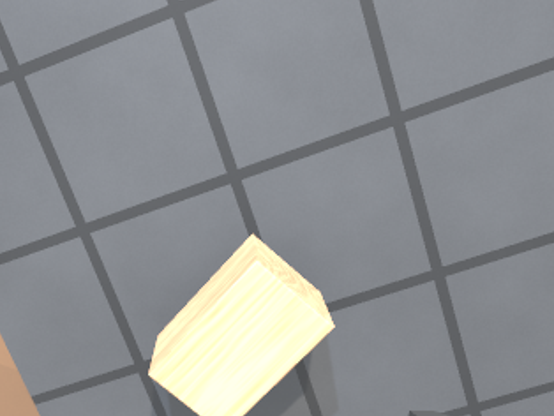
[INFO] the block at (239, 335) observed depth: 180 mm
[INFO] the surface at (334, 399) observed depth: 221 mm
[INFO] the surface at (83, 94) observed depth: 193 mm
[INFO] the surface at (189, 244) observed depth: 205 mm
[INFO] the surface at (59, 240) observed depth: 201 mm
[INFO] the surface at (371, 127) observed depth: 202 mm
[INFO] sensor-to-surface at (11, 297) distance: 204 mm
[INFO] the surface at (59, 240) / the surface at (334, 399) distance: 108 mm
